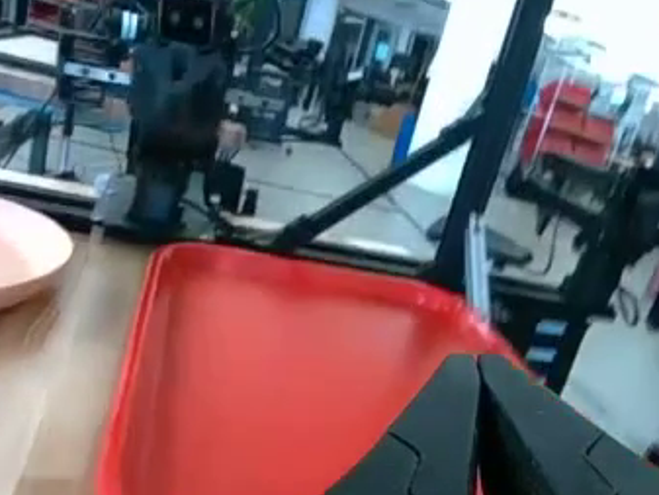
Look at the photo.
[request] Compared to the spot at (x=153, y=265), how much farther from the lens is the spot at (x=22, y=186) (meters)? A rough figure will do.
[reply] Approximately 0.15 metres
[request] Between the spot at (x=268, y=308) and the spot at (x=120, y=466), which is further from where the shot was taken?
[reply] The spot at (x=268, y=308)
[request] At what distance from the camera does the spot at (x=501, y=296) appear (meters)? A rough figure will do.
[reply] Approximately 0.80 metres
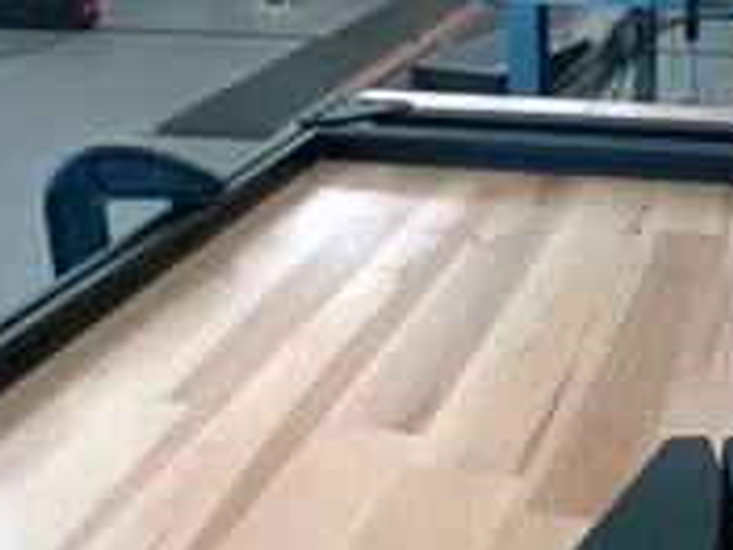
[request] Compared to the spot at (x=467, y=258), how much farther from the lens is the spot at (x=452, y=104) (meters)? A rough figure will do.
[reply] Approximately 0.23 metres
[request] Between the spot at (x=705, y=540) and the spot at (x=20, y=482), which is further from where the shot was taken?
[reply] The spot at (x=20, y=482)
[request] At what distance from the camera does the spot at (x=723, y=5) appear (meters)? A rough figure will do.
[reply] Approximately 1.65 metres
